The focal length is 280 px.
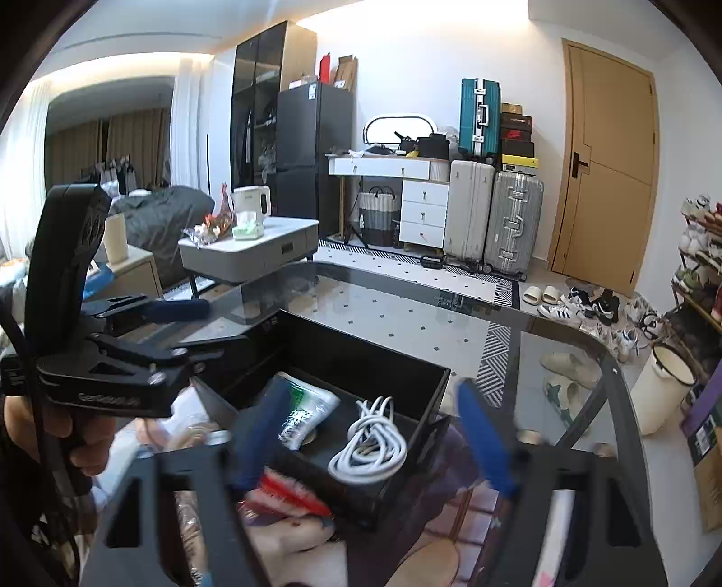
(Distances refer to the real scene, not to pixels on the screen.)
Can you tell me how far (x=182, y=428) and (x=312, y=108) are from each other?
8.034ft

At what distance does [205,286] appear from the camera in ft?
4.59

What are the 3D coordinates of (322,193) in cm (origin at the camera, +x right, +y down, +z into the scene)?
(-44.5, -103.4, 220.7)

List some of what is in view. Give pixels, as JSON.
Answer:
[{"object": "glass table", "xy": [405, 307]}, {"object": "ceiling cove strip", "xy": [135, 57]}]

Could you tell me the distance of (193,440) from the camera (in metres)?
0.18

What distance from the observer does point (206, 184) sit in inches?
109.08

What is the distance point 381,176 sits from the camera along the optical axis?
1915mm

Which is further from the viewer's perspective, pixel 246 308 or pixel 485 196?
pixel 485 196

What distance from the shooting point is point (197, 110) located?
2.27 metres

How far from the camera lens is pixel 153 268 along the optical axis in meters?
0.59

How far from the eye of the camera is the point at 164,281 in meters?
1.43

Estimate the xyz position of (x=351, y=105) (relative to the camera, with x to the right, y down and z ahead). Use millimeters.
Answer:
(-215, -1960, 2083)

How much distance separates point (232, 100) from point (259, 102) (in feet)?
1.49

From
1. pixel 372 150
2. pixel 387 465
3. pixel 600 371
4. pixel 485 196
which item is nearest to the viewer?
pixel 387 465

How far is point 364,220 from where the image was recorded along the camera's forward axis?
224.9 centimetres

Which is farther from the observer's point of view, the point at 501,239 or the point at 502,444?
the point at 501,239

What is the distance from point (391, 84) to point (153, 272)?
244.7 centimetres

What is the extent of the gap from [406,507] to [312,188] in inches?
94.25
